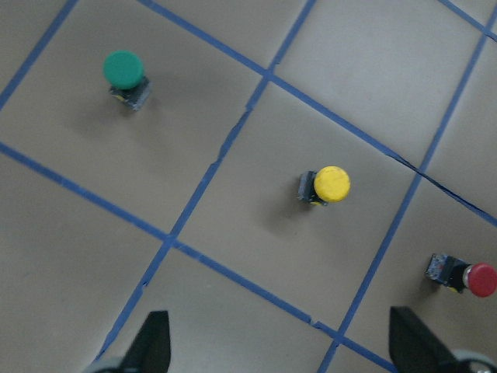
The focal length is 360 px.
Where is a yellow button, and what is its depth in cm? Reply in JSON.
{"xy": [331, 182], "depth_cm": 37.4}
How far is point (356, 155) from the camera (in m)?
0.465
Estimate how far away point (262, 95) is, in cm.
45.0
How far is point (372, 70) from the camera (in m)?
0.476
